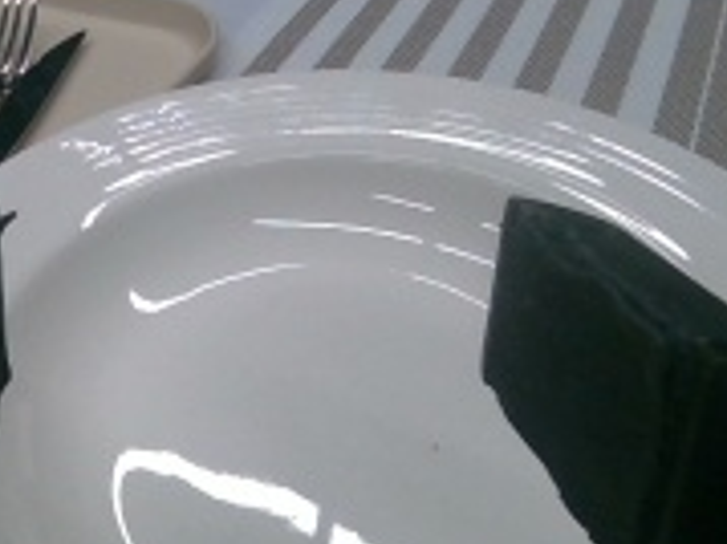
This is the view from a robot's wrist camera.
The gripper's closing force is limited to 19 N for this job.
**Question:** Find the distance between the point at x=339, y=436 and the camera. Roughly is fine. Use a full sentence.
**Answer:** The photo places the point at x=339, y=436 at a depth of 20 cm.

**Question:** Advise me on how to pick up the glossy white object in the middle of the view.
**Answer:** Grip it gently but firmly by its rim and keep it level, since its smooth surface could slip.

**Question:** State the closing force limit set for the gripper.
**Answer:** The gripper's closing force is limited to 19 N.

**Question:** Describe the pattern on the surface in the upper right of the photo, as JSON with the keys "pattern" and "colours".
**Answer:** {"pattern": "stripes", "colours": ["grey-brown", "pale bluish white"]}

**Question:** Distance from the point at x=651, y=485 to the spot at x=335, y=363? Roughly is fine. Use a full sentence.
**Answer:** The distance separating the spot at x=335, y=363 and the point at x=651, y=485 is roughly 13 cm.

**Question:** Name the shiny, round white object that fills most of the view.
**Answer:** It is a glossy white plate or shallow dish.

